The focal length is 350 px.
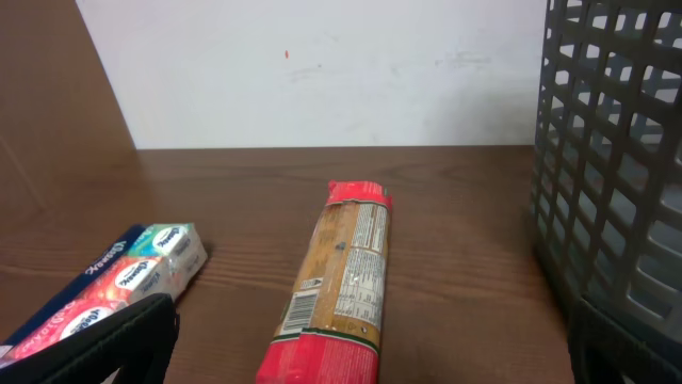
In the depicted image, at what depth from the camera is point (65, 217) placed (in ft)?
1.672

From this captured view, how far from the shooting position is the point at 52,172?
1.796 ft

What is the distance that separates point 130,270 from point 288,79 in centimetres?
39.5

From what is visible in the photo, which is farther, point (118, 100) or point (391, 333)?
point (118, 100)

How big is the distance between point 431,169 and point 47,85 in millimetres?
614

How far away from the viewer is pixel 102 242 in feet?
1.465

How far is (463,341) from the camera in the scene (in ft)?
0.940

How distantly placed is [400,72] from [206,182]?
361mm

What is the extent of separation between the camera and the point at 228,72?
595 millimetres

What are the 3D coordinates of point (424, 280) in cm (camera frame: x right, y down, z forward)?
(8.2, 8.8, 34.9)

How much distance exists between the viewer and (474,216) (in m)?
0.432

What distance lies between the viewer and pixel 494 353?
27.5 centimetres

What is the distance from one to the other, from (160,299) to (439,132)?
0.569 meters

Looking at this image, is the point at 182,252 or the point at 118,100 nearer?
the point at 182,252

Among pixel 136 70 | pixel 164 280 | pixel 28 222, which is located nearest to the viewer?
pixel 164 280

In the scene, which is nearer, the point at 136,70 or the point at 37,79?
the point at 37,79

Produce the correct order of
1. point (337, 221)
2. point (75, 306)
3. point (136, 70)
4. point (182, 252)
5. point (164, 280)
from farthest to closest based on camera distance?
point (136, 70), point (337, 221), point (182, 252), point (164, 280), point (75, 306)

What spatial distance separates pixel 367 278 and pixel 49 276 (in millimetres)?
373

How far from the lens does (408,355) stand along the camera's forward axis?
280 millimetres

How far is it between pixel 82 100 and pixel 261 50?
32.7 cm

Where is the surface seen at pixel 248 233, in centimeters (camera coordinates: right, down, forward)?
(-12.0, 5.1, 43.9)

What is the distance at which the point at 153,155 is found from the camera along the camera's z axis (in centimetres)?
68.1

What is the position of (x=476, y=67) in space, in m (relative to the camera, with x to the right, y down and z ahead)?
(0.206, -0.193, 0.533)
